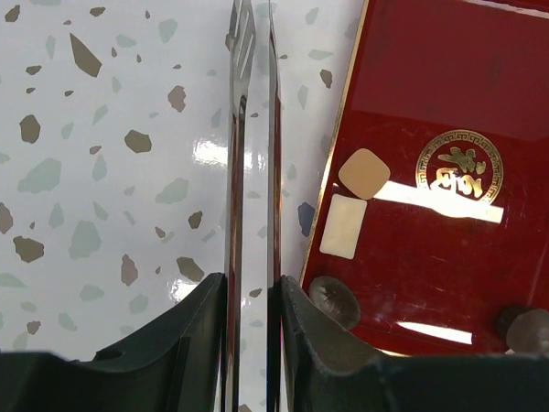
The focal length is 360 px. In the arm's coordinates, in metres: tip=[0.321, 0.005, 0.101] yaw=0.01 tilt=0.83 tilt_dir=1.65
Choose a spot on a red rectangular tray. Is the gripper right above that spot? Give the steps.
Red rectangular tray: at (449, 73)
Where the gripper would land: (266, 258)
Error right in the picture ≈ 0.116 m
Error up in the picture ≈ 0.120 m
Picture right, in the arm's axes = (cos(yaw), sin(yaw)) = (cos(0.01), sin(0.01)) = (1.000, 0.010)
Picture up, in the arm's axes = (-sin(yaw), cos(yaw)) = (-0.010, 1.000)
Move = error right · picture right + error up · picture up = 0.116 · (1.000, 0.010) + 0.120 · (-0.010, 1.000) = (0.115, 0.121) m
Target = tip + move = (0.321, 0.005) + (0.115, 0.121) = (0.436, 0.126) m
Length of the move = √(0.115² + 0.121²) = 0.167 m
Lined up (within 0.02 m)? 0.167 ≥ 0.02, so no
